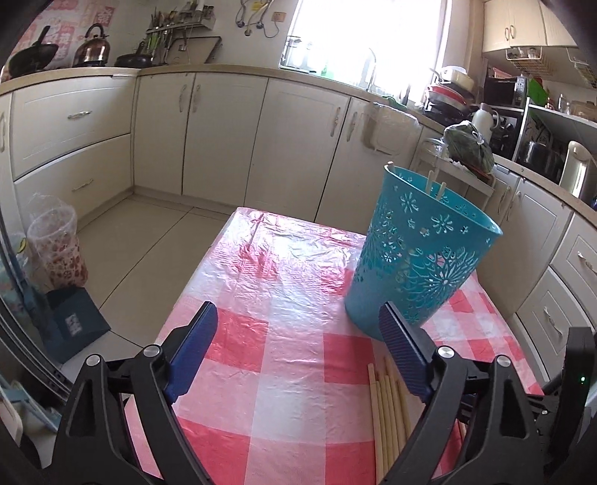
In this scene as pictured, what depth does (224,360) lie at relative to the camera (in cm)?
16.4

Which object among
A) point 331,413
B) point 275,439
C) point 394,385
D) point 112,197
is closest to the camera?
point 275,439

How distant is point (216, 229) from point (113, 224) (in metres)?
0.56

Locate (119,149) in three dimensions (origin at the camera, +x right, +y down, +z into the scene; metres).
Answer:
(-0.946, -0.496, 0.883)

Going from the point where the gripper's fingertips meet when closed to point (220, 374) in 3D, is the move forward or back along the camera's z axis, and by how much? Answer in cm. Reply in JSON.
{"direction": "forward", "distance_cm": 2.1}

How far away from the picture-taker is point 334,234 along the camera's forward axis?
38.7 cm

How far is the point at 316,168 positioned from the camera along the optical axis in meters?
1.02

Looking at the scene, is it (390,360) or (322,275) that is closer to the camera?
(390,360)

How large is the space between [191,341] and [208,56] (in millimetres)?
1684

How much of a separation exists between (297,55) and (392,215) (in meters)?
1.61

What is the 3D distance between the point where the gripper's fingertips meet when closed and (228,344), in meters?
0.09

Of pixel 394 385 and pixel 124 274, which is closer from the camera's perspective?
pixel 394 385

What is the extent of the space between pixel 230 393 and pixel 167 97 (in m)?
1.24

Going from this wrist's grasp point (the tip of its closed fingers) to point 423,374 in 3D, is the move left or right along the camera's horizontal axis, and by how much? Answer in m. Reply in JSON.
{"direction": "right", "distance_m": 0.045}

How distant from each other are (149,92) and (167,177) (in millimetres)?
501

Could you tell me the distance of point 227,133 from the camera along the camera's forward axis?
954mm

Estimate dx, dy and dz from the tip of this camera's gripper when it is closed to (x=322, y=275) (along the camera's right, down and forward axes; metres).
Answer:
(0.034, 0.008, 0.161)

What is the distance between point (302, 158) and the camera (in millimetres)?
1002

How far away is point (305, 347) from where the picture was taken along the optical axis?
19.7 cm

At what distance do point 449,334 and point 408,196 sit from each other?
21.8cm

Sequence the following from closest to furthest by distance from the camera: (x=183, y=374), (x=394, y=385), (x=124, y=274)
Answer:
1. (x=183, y=374)
2. (x=394, y=385)
3. (x=124, y=274)

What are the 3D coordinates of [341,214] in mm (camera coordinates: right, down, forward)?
(225, -140, 1137)

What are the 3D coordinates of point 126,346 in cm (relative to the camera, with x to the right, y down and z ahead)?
(-49.2, 29.9, 47.8)

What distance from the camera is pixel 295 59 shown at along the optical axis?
1.20m

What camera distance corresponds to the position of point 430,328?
9.83 inches

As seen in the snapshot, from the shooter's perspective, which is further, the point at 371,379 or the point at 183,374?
the point at 371,379

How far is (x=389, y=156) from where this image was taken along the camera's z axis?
95.3cm
